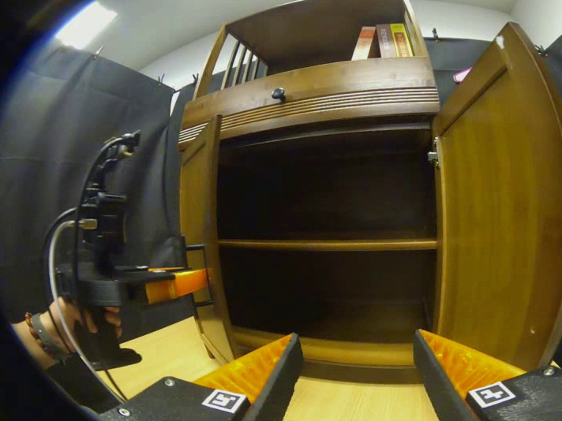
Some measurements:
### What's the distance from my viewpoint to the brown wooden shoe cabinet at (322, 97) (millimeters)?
About 434 mm

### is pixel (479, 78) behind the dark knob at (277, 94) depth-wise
Nope

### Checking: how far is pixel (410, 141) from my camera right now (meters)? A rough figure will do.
About 0.46 m

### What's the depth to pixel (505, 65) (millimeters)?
About 94 mm

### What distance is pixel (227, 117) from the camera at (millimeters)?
About 534 mm

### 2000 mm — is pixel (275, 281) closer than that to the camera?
Yep

